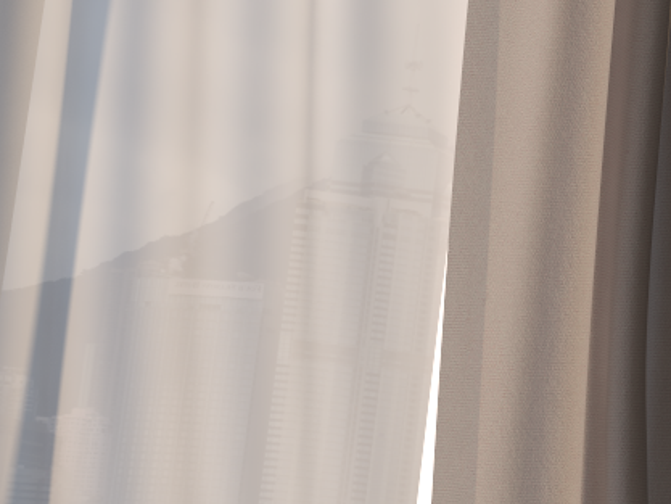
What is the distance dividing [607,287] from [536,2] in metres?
0.47

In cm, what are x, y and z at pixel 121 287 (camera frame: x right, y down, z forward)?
(-28, 4, 200)

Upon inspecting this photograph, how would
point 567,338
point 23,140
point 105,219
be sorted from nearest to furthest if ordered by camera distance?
point 23,140, point 105,219, point 567,338

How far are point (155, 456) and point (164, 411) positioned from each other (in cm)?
6

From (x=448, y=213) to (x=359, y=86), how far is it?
24 centimetres

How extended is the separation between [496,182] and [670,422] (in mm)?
482

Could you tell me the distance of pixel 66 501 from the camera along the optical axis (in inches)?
79.8

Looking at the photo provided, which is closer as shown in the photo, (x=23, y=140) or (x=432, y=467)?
(x=23, y=140)

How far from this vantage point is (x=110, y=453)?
79.5 inches

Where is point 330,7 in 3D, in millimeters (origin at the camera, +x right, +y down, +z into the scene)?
(-8, -363, 2121)

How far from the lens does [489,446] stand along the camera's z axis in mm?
2203

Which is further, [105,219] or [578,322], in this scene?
[578,322]

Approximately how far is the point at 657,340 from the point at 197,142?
80cm

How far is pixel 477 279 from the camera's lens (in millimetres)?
2177

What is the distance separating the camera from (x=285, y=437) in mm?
2081

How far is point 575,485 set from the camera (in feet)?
7.09

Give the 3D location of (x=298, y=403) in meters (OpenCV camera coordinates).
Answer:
(-0.05, 0.21, 2.09)

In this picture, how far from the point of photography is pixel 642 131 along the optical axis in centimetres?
216

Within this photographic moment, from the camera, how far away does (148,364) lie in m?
1.99

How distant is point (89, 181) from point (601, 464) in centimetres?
89

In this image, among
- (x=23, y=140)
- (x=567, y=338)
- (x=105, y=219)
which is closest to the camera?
(x=23, y=140)

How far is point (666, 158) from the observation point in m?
2.27
